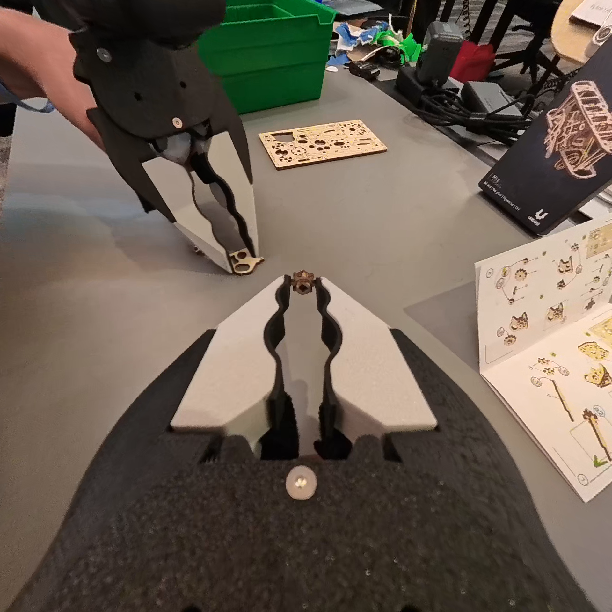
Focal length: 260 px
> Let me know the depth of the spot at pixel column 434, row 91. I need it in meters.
0.428 m
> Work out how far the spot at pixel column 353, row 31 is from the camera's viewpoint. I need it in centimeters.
55.2 cm
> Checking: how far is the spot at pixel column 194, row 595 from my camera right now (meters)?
0.038 m
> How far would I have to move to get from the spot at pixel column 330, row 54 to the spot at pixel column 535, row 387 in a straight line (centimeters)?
70.2 cm
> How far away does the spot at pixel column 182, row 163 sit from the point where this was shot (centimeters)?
20.0 cm
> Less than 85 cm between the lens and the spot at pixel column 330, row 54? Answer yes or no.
Yes
